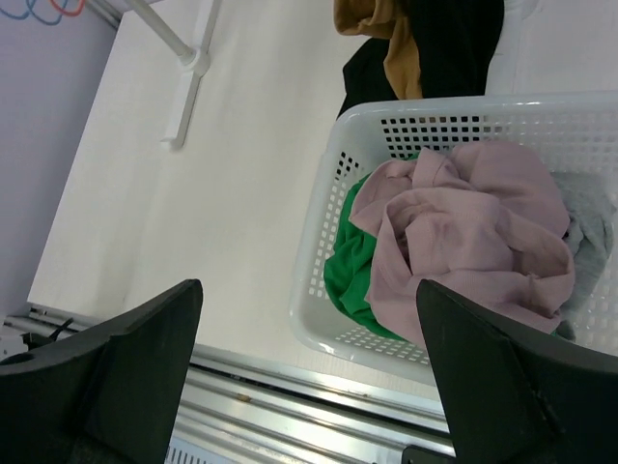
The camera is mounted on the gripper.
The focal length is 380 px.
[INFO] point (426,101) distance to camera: 37.7 cm
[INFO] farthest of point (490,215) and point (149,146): point (149,146)
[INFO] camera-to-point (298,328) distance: 37.1 cm
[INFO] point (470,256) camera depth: 28.4 cm
